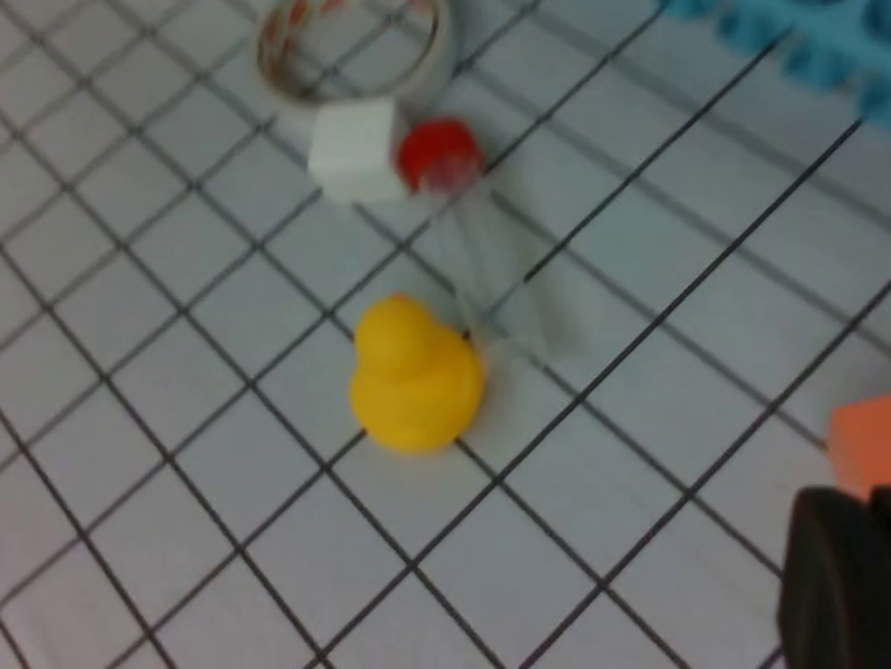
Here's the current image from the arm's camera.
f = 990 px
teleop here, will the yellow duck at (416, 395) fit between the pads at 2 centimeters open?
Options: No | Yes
No
